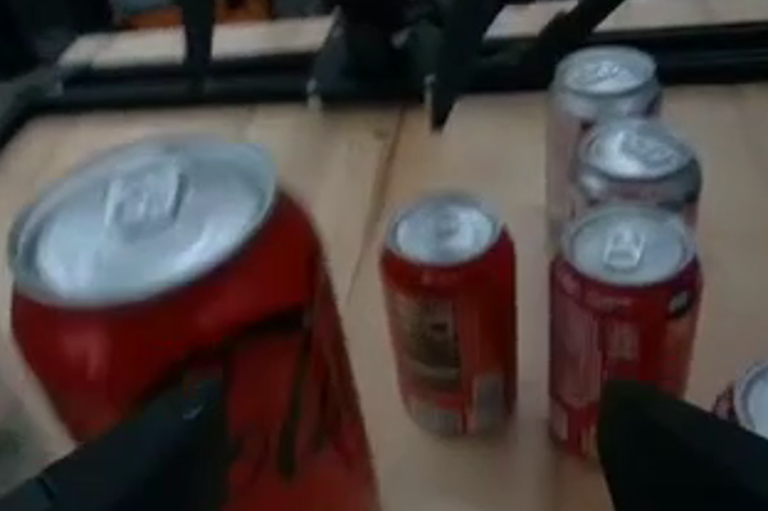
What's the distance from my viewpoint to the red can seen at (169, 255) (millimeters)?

144 mm

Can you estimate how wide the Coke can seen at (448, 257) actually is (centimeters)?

6.0 cm

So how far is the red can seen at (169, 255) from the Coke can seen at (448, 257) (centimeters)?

22.9 cm

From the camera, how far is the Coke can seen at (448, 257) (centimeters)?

36.0 cm

